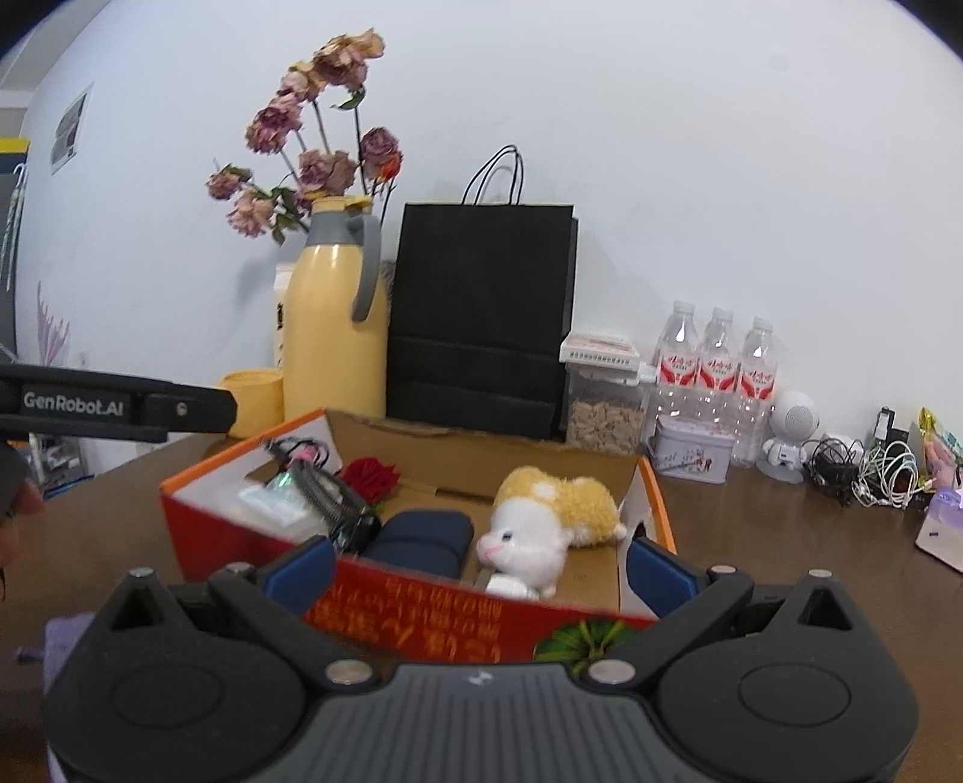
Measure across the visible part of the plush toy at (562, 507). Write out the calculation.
Physical span ~ 10.3 cm
Edges: (496, 495), (619, 518)
Span in the image = sqrt((619 - 496)**2 + (518 - 495)**2) = 125 px
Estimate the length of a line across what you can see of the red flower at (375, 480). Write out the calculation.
Physical span ~ 4.6 cm
Edges: (353, 460), (389, 492)
Span in the image = sqrt((389 - 353)**2 + (492 - 460)**2) = 48 px
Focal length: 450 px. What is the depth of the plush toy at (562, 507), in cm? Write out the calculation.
Distance from the camera = focal length * physical span / span in the image = 450 * 10.3 / 125 = 37.1 cm
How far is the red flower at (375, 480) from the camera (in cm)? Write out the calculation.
Distance from the camera = focal length * physical span / span in the image = 450 * 4.6 / 48 = 43.1 cm
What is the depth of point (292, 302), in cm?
50.1
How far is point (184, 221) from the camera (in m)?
0.82
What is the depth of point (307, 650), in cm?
6.0
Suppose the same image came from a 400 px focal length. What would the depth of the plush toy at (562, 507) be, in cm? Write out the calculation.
Distance from the camera = focal length * physical span / span in the image = 400 * 10.3 / 125 = 33.0 cm
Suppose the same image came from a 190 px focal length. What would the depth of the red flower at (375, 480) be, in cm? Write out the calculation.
Distance from the camera = focal length * physical span / span in the image = 190 * 4.6 / 48 = 18.2 cm
